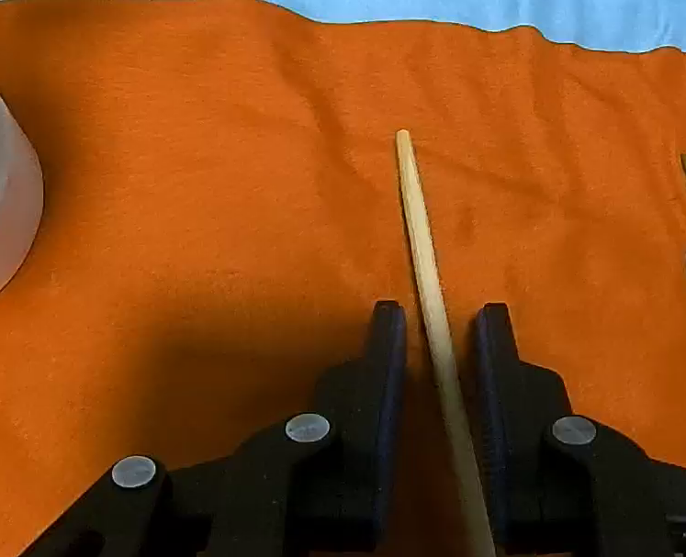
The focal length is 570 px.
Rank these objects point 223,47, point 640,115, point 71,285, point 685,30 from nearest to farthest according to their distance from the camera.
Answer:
point 71,285, point 223,47, point 640,115, point 685,30

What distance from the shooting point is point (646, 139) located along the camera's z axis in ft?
0.522

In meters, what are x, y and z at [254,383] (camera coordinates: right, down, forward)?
(-0.018, 0.022, 0.115)

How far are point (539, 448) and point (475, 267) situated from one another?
60 millimetres

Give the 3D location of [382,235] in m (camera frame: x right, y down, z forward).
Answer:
(0.009, -0.010, 0.131)

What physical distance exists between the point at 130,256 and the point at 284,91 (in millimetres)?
58

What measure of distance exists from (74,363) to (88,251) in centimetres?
2.5

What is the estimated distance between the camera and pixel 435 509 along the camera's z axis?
0.363 ft

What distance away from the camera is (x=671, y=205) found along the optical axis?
5.93 inches

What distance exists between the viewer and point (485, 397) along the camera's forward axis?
9.3cm

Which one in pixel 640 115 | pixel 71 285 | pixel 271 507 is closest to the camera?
pixel 271 507

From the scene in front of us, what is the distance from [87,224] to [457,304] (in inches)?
3.44

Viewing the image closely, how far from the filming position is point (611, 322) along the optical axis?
0.432ft

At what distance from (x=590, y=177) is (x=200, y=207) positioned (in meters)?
0.106

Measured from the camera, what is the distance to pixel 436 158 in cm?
14.2

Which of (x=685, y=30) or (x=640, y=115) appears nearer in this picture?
(x=640, y=115)

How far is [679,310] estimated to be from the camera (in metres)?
0.136

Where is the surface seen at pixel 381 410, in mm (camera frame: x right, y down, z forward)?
(6, 22, 91)

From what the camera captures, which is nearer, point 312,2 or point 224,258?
point 224,258

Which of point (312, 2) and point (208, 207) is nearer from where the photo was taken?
point (208, 207)

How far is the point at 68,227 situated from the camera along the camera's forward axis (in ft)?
0.394

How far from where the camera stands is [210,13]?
0.145 m

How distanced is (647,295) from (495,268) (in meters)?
0.046
